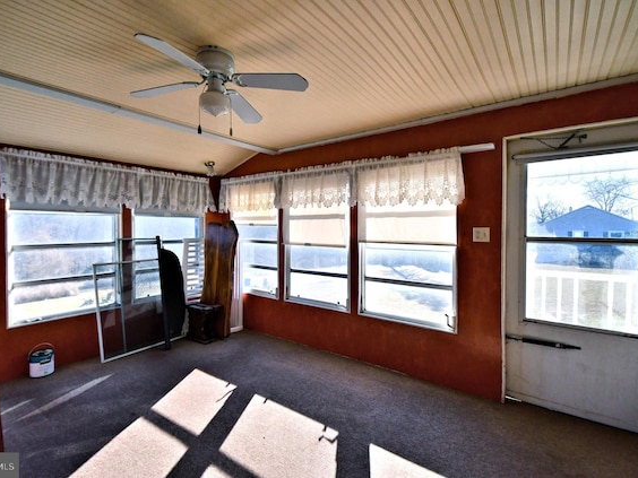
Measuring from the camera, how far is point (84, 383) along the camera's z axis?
288 centimetres

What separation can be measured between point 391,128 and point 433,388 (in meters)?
2.55

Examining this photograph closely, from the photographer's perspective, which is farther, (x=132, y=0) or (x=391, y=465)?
(x=391, y=465)

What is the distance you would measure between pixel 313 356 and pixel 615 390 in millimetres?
2559

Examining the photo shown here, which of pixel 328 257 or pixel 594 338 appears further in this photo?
pixel 328 257

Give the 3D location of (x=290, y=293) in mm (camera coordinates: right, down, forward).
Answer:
(-396, 728, 4176)

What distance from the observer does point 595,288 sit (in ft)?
8.10

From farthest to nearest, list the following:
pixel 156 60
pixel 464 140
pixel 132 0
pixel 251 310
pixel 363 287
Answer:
pixel 251 310 > pixel 363 287 > pixel 464 140 > pixel 156 60 > pixel 132 0

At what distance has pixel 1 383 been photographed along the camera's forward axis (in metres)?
2.85

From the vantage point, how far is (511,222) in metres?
2.74

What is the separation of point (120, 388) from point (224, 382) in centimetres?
94

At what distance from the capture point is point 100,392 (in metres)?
2.72

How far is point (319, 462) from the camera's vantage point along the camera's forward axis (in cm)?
199

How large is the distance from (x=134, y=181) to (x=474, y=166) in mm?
3789

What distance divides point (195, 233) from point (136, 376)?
217 cm

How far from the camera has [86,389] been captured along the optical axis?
278 centimetres

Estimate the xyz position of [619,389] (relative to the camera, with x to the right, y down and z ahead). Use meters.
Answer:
(2.17, 1.09, 2.39)

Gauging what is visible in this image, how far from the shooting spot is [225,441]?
2144 mm

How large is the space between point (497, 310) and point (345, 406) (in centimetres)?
153

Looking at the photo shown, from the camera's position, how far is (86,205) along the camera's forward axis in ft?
11.2

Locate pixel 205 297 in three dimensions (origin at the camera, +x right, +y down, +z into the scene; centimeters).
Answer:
(-163, 84, 440)

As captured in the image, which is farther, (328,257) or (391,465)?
(328,257)

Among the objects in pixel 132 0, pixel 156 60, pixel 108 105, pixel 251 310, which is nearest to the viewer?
pixel 132 0
